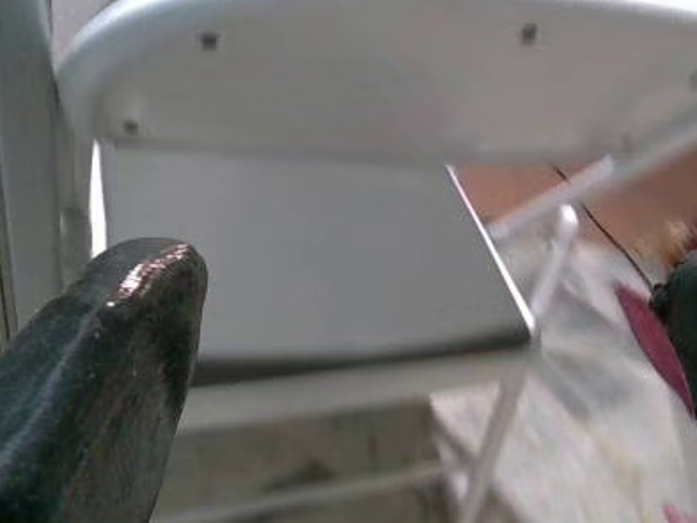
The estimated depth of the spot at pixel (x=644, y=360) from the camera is 118 cm.
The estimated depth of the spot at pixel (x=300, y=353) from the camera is 56 cm.
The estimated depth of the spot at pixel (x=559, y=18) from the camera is 33 cm.
